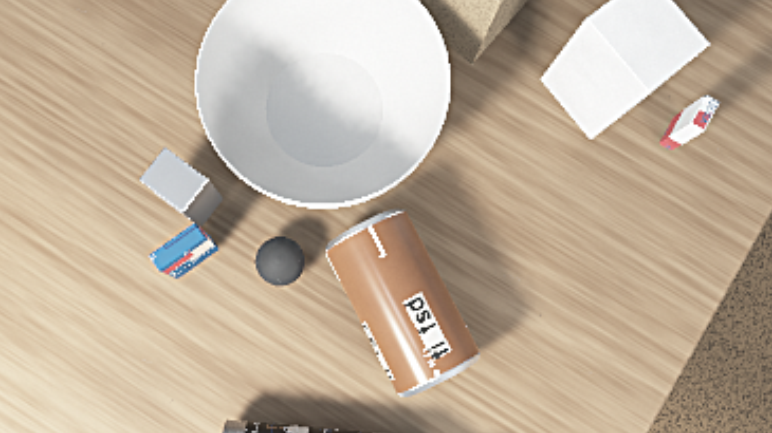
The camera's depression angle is 82°.
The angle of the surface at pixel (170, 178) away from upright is 90°.
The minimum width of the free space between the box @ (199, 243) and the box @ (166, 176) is 0.9 cm.
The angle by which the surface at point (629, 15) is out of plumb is 90°.
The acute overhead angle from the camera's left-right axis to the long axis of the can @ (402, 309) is 63°.
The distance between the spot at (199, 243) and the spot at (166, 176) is 5.2 cm.
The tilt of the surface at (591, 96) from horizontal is 90°.
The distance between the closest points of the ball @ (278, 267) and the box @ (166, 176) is 4.8 cm.
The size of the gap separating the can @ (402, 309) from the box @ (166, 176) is 8.9 cm.
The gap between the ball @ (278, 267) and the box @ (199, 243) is 3.0 cm.
